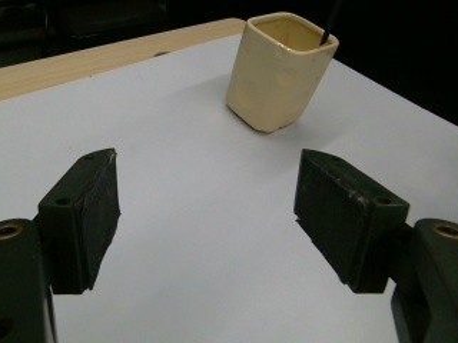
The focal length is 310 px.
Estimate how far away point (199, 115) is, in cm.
38.7
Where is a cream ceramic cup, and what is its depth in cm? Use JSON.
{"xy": [282, 59], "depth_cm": 30.4}
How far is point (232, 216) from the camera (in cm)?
29.2
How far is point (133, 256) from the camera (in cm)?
25.3
